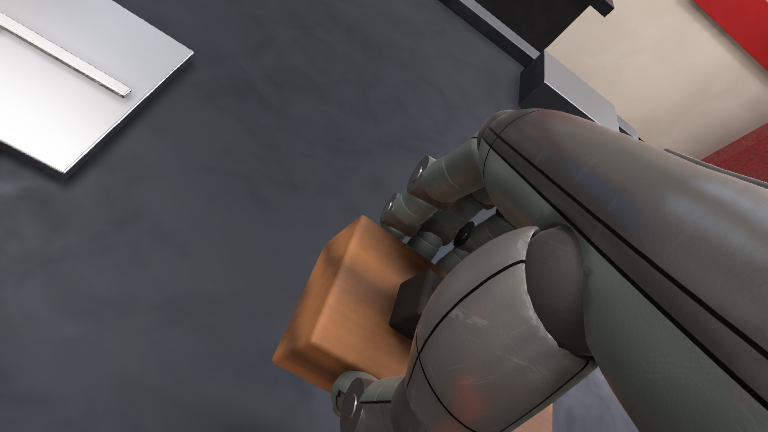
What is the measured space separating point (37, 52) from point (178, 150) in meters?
0.12

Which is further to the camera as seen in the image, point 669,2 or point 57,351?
point 669,2

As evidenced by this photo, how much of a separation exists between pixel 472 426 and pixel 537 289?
0.123 ft

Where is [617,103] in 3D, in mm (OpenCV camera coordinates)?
(1538, -741, 2914)

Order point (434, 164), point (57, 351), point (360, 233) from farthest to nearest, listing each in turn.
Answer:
point (57, 351), point (360, 233), point (434, 164)

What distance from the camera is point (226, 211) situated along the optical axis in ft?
1.24

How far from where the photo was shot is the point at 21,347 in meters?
0.26

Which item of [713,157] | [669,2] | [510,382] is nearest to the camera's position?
[510,382]

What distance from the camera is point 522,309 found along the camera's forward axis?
0.277ft

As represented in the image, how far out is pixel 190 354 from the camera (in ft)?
1.01

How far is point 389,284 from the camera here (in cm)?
20.5

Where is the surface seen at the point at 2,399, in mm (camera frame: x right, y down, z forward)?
(-215, 103, 249)

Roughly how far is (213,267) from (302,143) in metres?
0.17

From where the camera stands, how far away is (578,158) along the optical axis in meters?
0.09

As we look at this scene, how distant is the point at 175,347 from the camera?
306mm

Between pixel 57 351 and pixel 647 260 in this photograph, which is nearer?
pixel 647 260

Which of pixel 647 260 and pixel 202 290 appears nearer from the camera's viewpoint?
pixel 647 260

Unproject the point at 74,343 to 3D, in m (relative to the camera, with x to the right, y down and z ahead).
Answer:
(-0.195, 0.080, 0.278)

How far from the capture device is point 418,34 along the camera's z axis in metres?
0.70

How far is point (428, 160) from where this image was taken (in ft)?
0.62

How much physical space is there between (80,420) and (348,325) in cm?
19.8

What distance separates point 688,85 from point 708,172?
3305mm

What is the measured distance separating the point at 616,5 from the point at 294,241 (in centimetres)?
279.6
